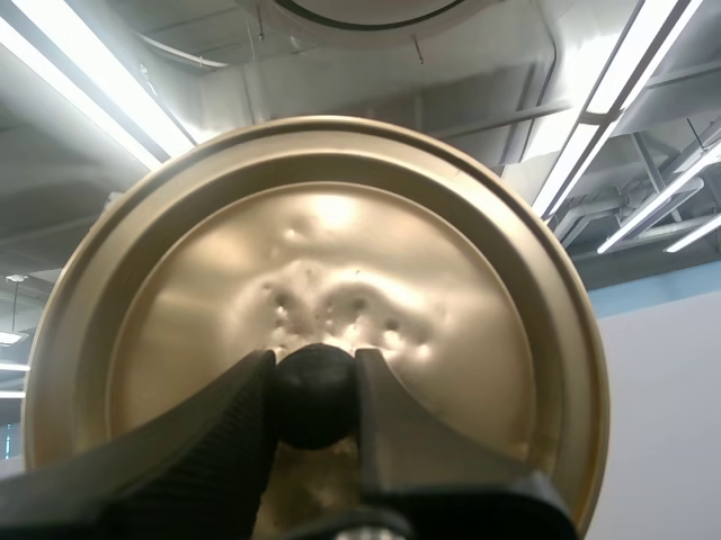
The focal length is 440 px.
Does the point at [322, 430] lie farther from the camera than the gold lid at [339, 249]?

no

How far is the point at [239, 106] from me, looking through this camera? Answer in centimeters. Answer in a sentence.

Along the camera's viewing axis, the point at [239, 106] is 202.0 cm out.

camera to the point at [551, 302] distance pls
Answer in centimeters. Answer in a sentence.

The range from the camera to the point at [551, 302] is 13.4 cm.

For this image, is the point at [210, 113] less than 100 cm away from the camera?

no

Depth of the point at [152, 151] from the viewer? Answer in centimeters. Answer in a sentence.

Relative to the camera, the point at [152, 151] sits at a depth of 166.1 cm.

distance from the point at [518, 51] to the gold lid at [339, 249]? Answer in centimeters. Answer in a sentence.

The distance from the point at [518, 51] to the gold lid at [339, 249] is 200.1 cm.

